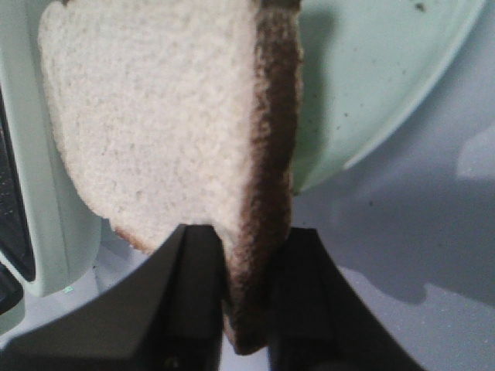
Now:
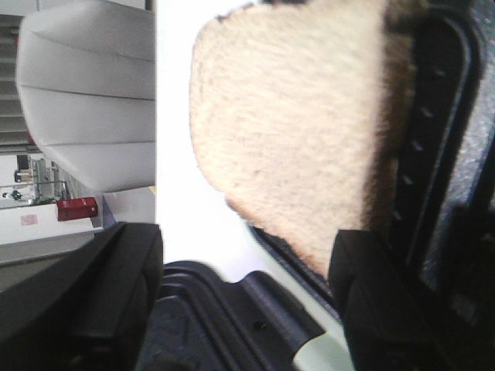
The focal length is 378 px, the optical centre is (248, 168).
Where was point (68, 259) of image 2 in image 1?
on the gripper
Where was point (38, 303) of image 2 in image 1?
on the gripper
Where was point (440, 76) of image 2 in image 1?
out of view
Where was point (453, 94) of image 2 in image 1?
out of view
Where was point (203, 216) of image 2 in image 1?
out of view
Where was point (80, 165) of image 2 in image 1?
out of view
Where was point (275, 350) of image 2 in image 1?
out of view
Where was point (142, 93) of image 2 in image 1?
out of view
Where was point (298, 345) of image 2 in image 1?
out of view
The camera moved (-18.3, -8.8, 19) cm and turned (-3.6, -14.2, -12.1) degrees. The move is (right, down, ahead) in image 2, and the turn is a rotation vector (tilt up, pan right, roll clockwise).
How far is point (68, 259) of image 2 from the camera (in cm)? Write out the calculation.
Match in image 1: it moves with the camera, so can't triangulate
Depth by eye ≈ 8.8 cm
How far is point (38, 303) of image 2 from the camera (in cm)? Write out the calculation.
Match in image 1: it moves with the camera, so can't triangulate
Depth by eye ≈ 7.1 cm
